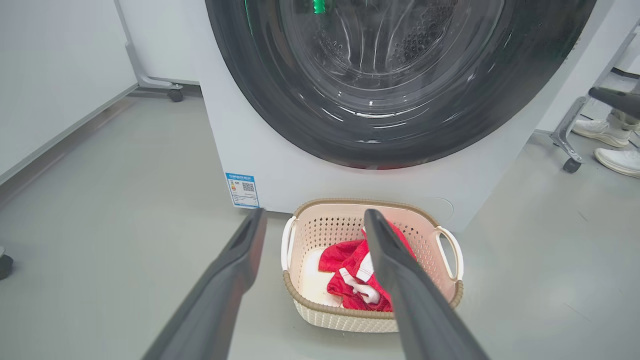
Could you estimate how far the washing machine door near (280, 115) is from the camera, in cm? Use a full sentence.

The washing machine door near (280, 115) sits 40.4 cm from the camera.

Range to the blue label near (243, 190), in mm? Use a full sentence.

The blue label near (243, 190) sits 581 mm from the camera.

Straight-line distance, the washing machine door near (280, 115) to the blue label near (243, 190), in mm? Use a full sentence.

Measured point to point, the washing machine door near (280, 115) and the blue label near (243, 190) are 250 mm apart.

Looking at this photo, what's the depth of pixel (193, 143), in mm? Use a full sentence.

Along the camera's viewing axis, pixel (193, 143) is 848 mm out.

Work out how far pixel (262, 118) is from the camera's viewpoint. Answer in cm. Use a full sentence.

Measured from the camera, pixel (262, 118) is 44.6 cm away.

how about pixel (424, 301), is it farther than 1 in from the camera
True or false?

True

